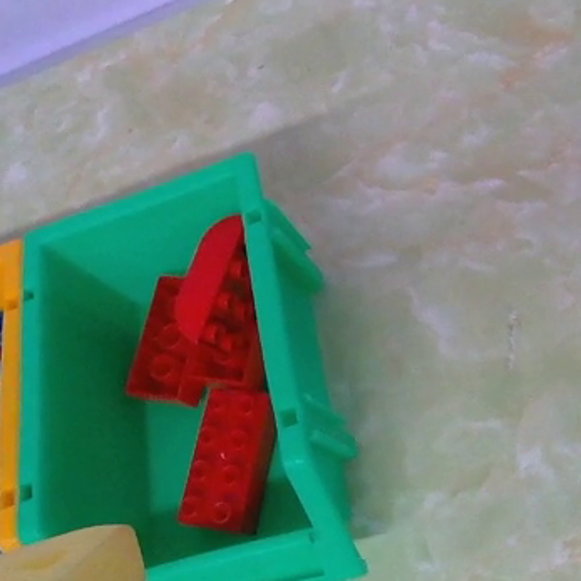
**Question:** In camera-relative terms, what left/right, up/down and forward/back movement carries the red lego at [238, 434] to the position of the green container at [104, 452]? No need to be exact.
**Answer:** left: 6 centimeters, then down: 1 centimeter, then back: 0 centimeters

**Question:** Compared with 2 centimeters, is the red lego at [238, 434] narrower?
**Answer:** no

